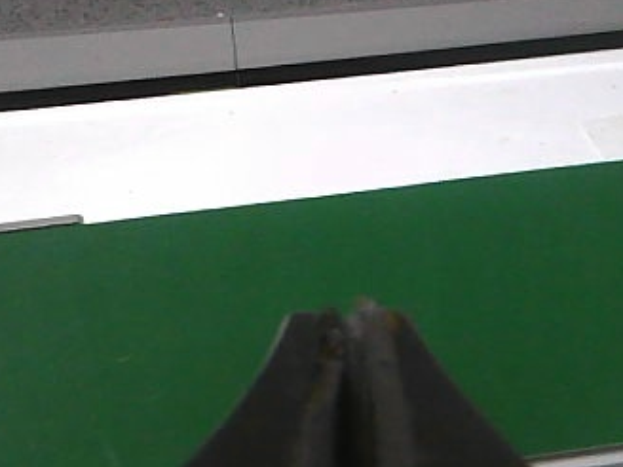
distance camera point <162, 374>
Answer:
Around 0.37 m.
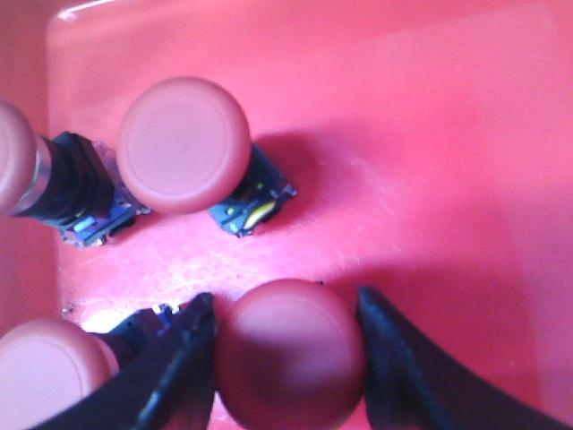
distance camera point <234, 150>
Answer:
Around 0.12 m.
